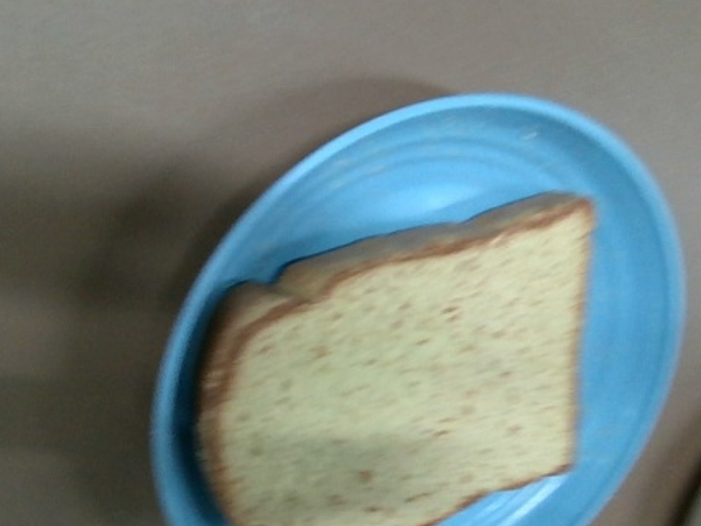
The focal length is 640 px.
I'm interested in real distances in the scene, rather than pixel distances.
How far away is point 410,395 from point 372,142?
0.079m

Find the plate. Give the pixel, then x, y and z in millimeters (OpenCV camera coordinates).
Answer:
(631, 242), at (105, -8, 239)

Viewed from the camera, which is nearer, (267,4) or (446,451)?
(267,4)

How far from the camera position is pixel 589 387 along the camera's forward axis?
0.263 metres

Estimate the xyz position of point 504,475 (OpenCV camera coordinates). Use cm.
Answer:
(5.7, 7.9, 22.9)

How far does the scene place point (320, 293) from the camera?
0.180 m

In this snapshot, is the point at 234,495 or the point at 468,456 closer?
the point at 234,495

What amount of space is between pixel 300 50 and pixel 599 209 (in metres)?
0.121

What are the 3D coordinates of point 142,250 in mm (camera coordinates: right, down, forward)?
(-60, -3, 184)

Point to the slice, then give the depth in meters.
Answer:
[399,388], 0.197 meters

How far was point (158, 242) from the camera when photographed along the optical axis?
0.609 ft

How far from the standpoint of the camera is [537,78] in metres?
0.222

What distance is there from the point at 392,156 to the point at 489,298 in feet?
0.177

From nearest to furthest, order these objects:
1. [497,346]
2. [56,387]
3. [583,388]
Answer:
[56,387] → [497,346] → [583,388]

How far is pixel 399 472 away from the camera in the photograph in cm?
20.9

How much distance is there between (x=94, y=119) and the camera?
0.558 ft

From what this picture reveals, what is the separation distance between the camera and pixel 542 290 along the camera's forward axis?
0.692 feet

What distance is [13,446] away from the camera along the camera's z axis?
18.5 centimetres

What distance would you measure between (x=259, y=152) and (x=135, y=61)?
41 millimetres
